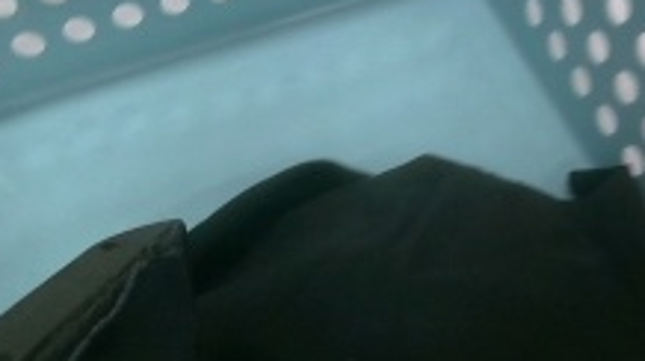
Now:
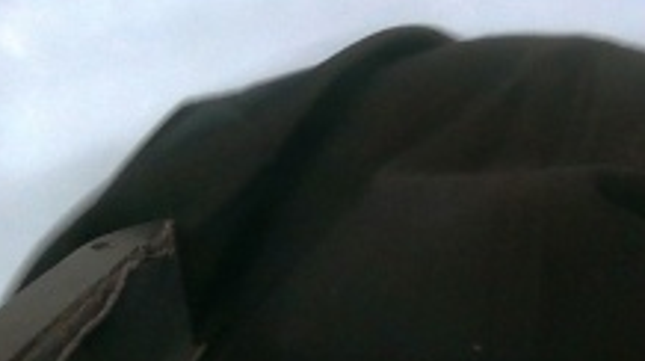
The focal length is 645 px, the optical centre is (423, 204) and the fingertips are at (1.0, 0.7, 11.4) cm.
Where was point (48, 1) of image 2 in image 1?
[78, 177]
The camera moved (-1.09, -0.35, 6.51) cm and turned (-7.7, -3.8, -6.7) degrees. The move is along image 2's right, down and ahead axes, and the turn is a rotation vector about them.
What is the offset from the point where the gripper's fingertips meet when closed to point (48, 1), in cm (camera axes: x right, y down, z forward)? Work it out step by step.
Match in image 1: (78, 177)
Lens distortion: small
Without the rotation = (78, 177) rotated by (7.7, 3.8, 6.7) degrees = (136, 54)
Disparity in x = 136 - 48 = 88 px
Pixels from centre = 136 - 423 = -287 px
Depth = (focal length × move right - pixels from centre × move ahead) / disparity = (645 × (-1.09) - (-287) × 6.51) / 88 = (-703.05 - (-1868.37)) / 88 = 1165.32 / 88 = 13.2 cm
Right of the camera = (x - centre x) × depth / focal length = (48 - 423) × 13.2 / 645 = -7.7 cm
Down from the camera = (y - centre y) × depth / focal length = (1 - 204) × 13.2 / 645 = -4.2 cm
From the fingertips = (right, down, depth) - fingertips = (-7.7, -4.2, 13.2) - (1.0, 0.7, 11.4) = (-8.7, -4.9, 1.8) cm
Would the fingertips close on that exact spot? no
